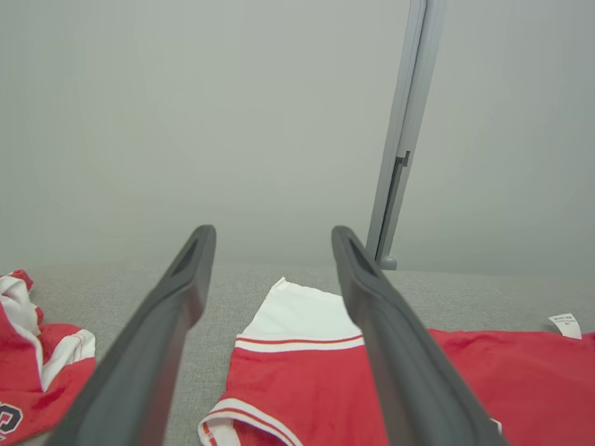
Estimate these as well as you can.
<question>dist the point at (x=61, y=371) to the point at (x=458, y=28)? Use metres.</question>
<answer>0.789 metres</answer>
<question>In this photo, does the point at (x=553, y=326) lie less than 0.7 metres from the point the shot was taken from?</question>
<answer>yes</answer>
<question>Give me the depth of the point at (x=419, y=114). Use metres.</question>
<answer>0.639 metres</answer>
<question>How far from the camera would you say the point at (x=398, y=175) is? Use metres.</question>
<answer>0.696 metres</answer>
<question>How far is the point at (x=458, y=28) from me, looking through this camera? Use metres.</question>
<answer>0.578 metres</answer>
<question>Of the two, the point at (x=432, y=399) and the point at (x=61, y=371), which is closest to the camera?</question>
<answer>the point at (x=432, y=399)</answer>
